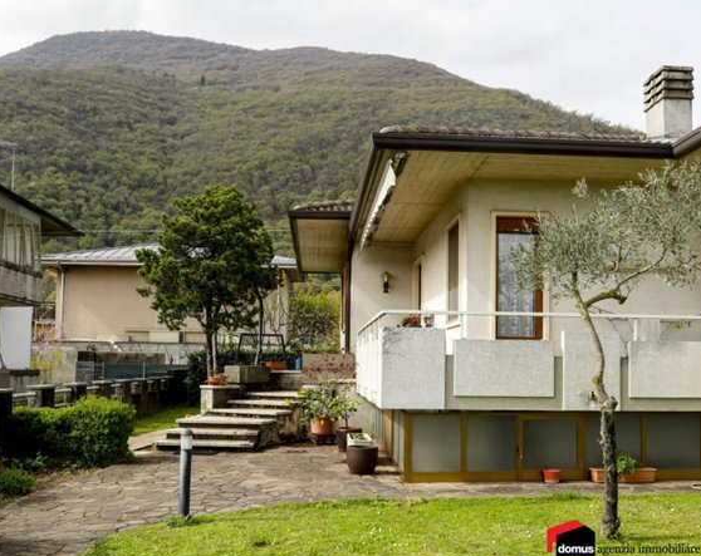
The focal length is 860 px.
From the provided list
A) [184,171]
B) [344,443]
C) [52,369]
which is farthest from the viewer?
[184,171]

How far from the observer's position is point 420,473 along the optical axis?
38.3 feet

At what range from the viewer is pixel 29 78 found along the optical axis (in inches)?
2721

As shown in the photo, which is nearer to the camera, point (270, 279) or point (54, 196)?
point (270, 279)

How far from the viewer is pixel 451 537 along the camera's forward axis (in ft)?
26.8

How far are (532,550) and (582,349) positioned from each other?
4303mm

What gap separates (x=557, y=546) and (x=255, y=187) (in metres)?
50.2

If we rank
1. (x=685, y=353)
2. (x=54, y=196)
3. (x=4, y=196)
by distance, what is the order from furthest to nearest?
(x=54, y=196)
(x=4, y=196)
(x=685, y=353)

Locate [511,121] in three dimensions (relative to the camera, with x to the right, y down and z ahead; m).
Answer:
(11.65, -11.33, 62.17)

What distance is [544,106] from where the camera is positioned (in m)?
66.0

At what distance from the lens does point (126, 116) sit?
230 ft

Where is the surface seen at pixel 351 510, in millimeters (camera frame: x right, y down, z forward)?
(7, 2614, 9738)

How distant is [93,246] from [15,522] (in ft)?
132

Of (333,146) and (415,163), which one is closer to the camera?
(415,163)

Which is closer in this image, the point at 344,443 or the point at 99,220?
the point at 344,443

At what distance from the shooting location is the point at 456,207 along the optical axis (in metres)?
13.4

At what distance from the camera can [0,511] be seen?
34.0 ft

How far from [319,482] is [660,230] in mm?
5692

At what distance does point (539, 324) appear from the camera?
12.3m

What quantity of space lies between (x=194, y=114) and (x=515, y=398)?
231ft

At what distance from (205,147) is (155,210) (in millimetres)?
15112

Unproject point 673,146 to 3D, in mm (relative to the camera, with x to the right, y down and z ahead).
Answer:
(4218, -1720, 11229)

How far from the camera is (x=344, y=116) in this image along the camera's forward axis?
233 feet
